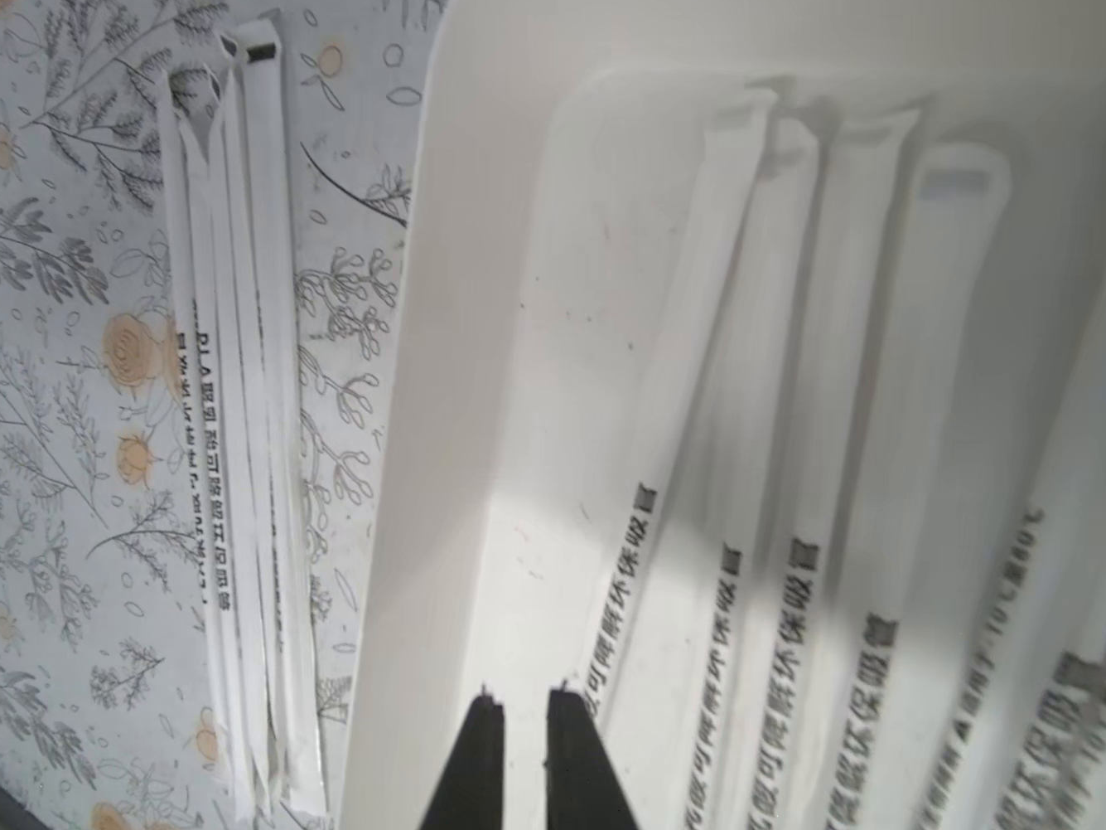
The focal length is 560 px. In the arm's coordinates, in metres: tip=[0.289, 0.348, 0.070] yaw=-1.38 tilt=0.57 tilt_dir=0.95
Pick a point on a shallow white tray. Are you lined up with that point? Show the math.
Shallow white tray: at (1037, 10)
Where the gripper would land: (607, 610)
Offset right in the picture ~ 0.074 m
Offset up in the picture ~ 0.111 m
Picture right, in the arm's axes = (cos(yaw), sin(yaw)) = (cos(-1.38), sin(-1.38)) = (0.190, -0.982)
Picture up, in the arm's axes = (-sin(yaw), cos(yaw)) = (0.982, 0.190)
Move = offset right * picture right + offset up * picture up = 0.074 * (0.190, -0.982) + 0.111 * (0.982, 0.190) = (0.123, -0.052) m
Target = tip + move = (0.289, 0.348) + (0.123, -0.052) = (0.412, 0.296) m
Distance to move = sqrt(0.123**2 + (-0.052)**2) = 0.134 m
Lined up (within 0.02 m)? 0.134 >= 0.02, so no
